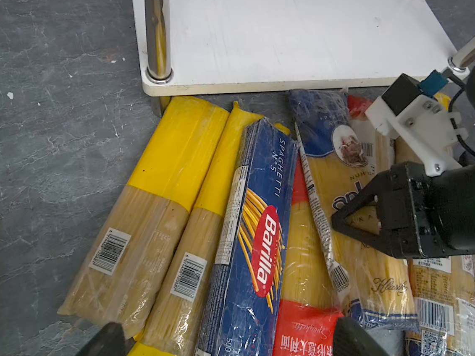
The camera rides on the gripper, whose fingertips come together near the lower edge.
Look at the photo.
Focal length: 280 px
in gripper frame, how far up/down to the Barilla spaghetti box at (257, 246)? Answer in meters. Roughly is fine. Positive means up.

-0.08

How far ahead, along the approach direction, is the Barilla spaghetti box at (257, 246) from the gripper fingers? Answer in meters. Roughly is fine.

0.15

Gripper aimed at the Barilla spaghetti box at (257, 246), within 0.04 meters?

No

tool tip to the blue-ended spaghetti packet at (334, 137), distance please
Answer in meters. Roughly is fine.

0.29

